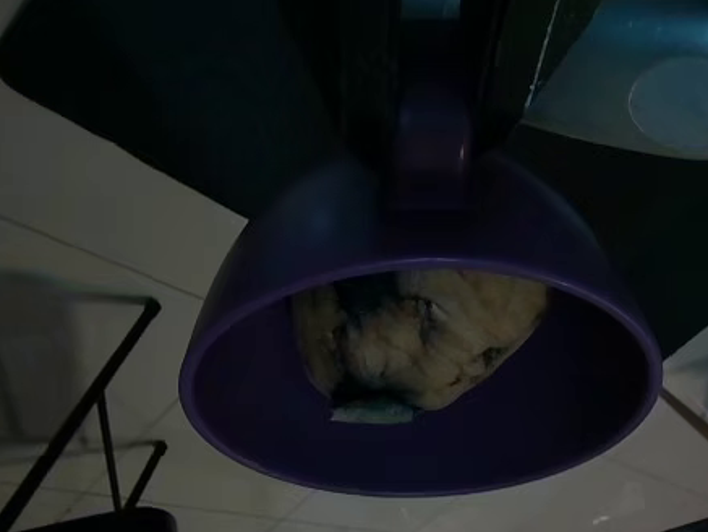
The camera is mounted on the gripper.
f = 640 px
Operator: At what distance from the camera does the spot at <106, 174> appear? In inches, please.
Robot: From where the picture was taken, the spot at <106, 174> is about 33.2 in away.
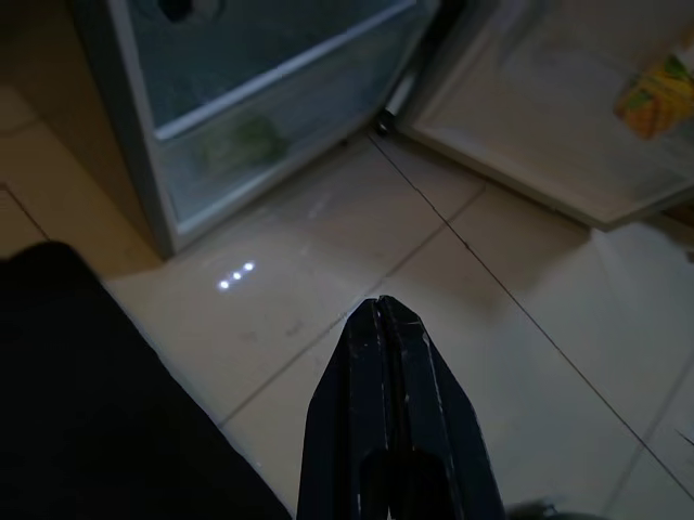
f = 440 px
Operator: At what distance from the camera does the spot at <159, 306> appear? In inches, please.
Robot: From where the picture was taken, the spot at <159, 306> is about 25.2 in away.
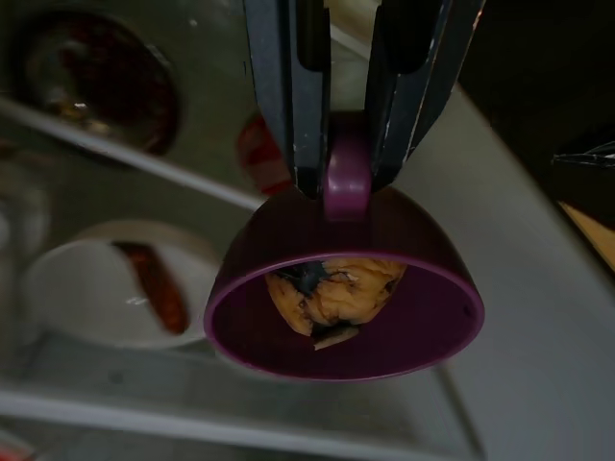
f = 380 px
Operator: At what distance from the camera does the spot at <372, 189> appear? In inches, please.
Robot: From where the picture was taken, the spot at <372, 189> is about 3.7 in away.
